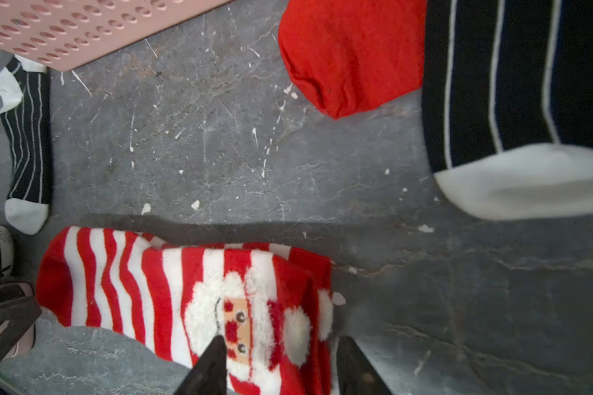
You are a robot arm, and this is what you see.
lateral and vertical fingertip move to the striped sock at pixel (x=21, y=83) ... 30cm to the left and 8cm up.
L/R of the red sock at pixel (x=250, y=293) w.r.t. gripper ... Left.
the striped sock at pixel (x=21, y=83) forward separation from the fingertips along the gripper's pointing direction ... 24cm.
